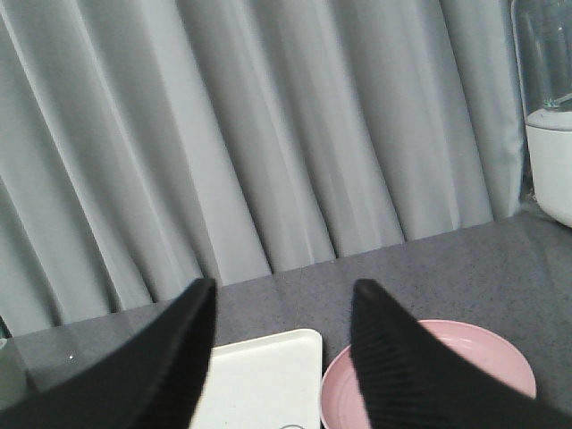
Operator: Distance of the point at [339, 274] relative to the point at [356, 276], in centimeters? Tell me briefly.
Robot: approx 3.8 cm
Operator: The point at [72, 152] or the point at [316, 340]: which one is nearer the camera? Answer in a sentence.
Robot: The point at [316, 340] is nearer.
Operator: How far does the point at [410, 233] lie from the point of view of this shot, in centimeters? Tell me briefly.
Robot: 81.8 cm or so.
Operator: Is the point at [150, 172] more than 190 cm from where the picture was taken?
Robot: No
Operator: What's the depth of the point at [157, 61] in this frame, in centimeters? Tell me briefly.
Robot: Around 76.0 cm.
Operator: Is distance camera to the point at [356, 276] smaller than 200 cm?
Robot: Yes
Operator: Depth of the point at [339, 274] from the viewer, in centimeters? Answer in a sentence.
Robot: The point at [339, 274] sits about 76.7 cm away.
